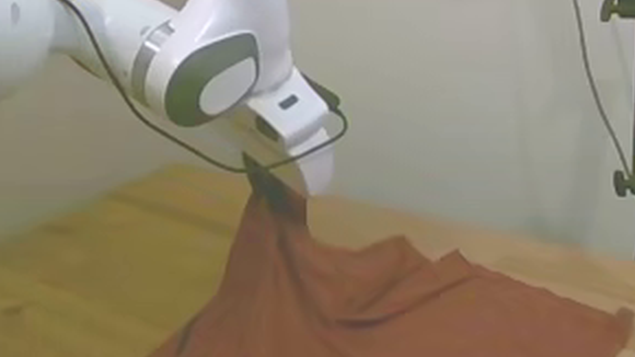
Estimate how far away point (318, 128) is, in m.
0.891
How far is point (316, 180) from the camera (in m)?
0.902
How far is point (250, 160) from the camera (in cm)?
99.4
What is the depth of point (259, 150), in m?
0.944
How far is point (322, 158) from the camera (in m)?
0.896
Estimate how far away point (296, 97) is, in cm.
88.2
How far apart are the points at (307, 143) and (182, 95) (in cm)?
16.8
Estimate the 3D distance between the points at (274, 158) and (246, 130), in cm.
4.8
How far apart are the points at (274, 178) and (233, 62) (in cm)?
25.3
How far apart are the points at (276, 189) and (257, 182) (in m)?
0.025
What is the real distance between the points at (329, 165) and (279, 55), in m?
0.134
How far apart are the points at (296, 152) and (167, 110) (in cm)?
15.7
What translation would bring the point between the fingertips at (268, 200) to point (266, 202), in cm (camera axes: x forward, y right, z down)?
-1.9, -0.2, 0.0
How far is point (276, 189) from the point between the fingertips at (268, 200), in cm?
3.0
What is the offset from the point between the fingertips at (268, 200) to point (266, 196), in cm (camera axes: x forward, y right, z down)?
-2.9, -0.2, -1.0
